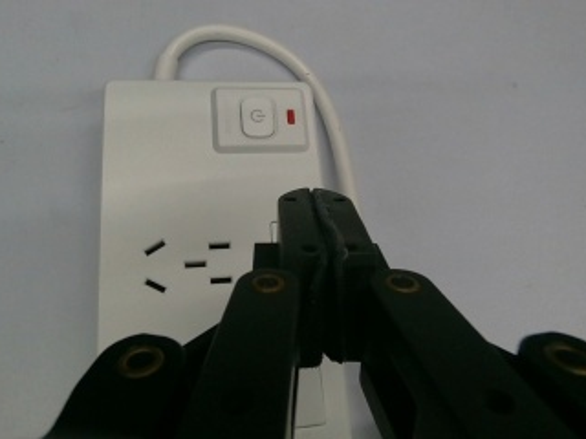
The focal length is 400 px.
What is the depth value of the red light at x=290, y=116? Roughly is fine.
16 cm
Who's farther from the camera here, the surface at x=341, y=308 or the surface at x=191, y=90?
the surface at x=191, y=90
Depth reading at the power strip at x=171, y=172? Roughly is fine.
15 cm
